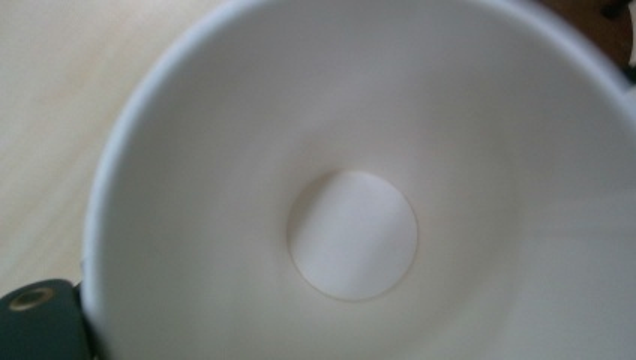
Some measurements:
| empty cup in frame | true |
